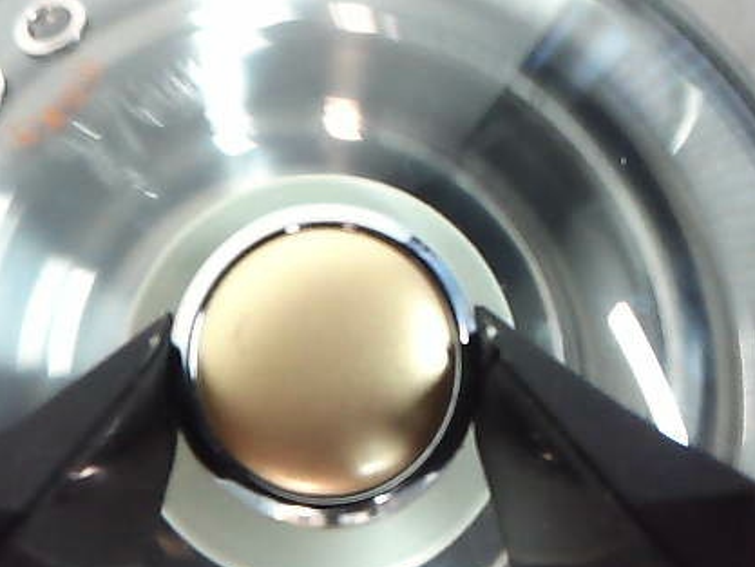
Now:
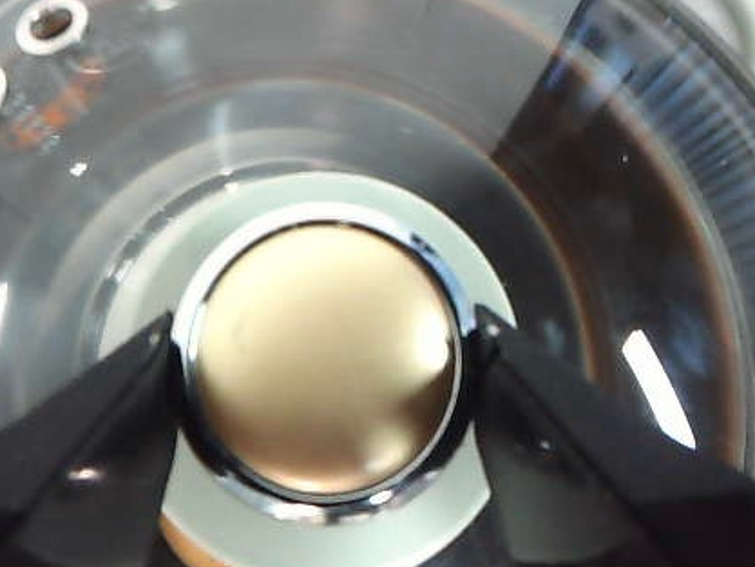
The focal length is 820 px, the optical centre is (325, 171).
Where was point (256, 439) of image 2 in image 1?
moved
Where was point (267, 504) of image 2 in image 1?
moved
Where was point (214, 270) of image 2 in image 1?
moved
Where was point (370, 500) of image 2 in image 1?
moved
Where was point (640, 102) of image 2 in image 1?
[591, 135]
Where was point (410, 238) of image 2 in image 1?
moved
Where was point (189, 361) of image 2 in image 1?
moved
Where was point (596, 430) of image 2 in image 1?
on the gripper
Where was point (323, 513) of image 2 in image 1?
moved
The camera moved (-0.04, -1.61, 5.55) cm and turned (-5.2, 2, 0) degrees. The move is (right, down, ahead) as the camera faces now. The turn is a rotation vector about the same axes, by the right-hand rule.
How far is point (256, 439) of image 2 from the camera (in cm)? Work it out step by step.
Match in image 1: it moved, so can't triangulate
Depth ≈ 10.8 cm
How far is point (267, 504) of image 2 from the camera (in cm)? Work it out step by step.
Match in image 1: it moved, so can't triangulate
Depth ≈ 10.7 cm
